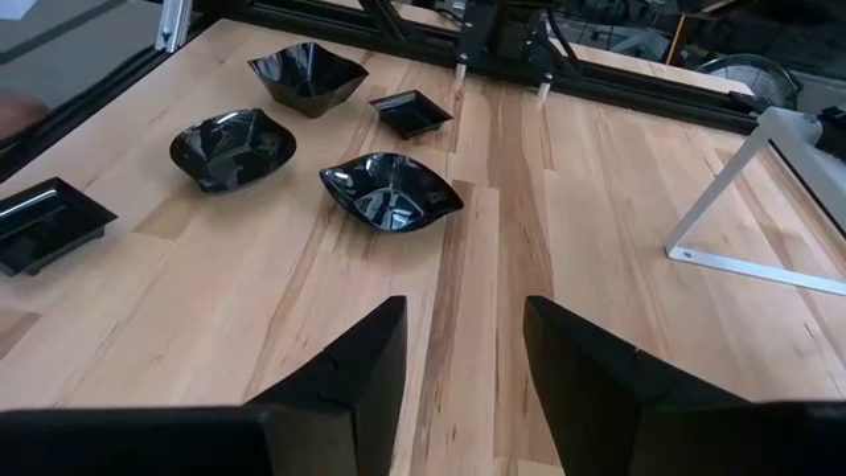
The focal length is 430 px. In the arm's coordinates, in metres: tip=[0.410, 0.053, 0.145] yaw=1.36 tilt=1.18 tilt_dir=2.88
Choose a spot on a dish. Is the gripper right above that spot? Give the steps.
Dish: at (384, 185)
Spot straight below the gripper: below the image
Gap right in the image ≈ -0.032 m
Gap up in the image ≈ 0.215 m
Image right, in the arm's axes = (cos(yaw), sin(yaw)) = (cos(1.36), sin(1.36)) = (0.209, 0.978)
Image up, in the arm's axes = (-sin(yaw), cos(yaw)) = (-0.978, 0.209)
Move = gap right · image right + gap up · image up = -0.032 · (0.209, 0.978) + 0.215 · (-0.978, 0.209) = (-0.217, 0.014) m
New position = tip + move = (0.410, 0.053) + (-0.217, 0.014) = (0.193, 0.067) m
Length of the move = √((-0.217)² + 0.014²) = 0.217 m
Lined up (within 0.02 m)? 0.217 ≥ 0.02, so no
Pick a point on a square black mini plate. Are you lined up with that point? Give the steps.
Square black mini plate: at (54, 218)
Spot straight below the gripper: below the image
Gap right in the image ≈ -0.242 m
Gap up in the image ≈ 0.142 m
Image right, in the arm's axes = (cos(yaw), sin(yaw)) = (cos(1.36), sin(1.36)) = (0.209, 0.978)
Image up, in the arm's axes = (-sin(yaw), cos(yaw)) = (-0.978, 0.209)
Move = gap right · image right + gap up · image up = -0.242 · (0.209, 0.978) + 0.142 · (-0.978, 0.209) = (-0.189, -0.207) m
New position = tip + move = (0.410, 0.053) + (-0.189, -0.207) = (0.221, -0.154) m
Length of the move = √((-0.189)² + (-0.207)²) = 0.280 m
Lined up (within 0.02 m)? 0.280 ≥ 0.02, so no
